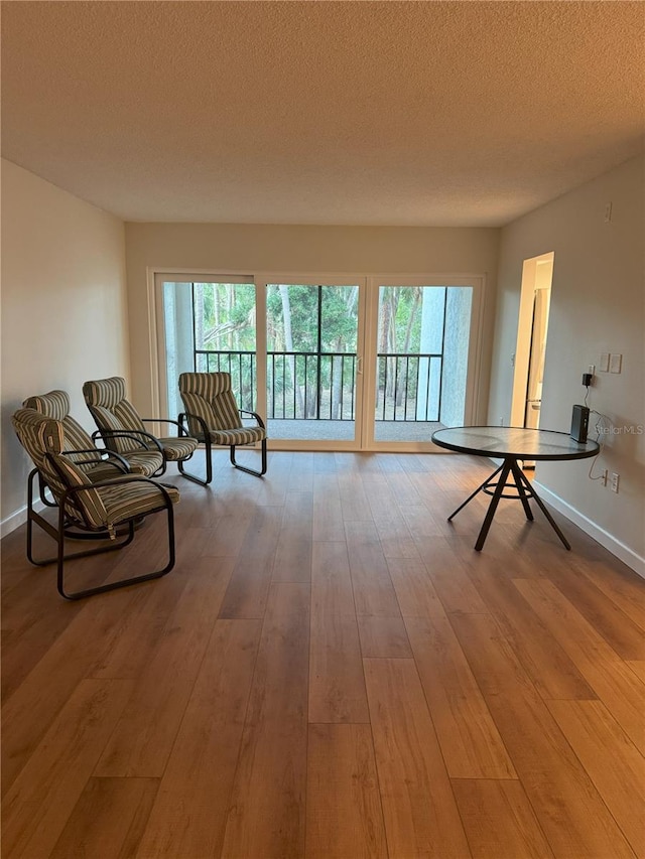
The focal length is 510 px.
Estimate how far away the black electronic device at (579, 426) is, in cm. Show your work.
Edge pixels: (581, 405), (578, 443)
Physical size ~ 25.3 cm
Apparent size = sqrt((581 - 578)**2 + (443 - 405)**2) = 38 px
Distance = focal length * physical size / apparent size = 510 * 25.3 / 38 = 339.6 cm
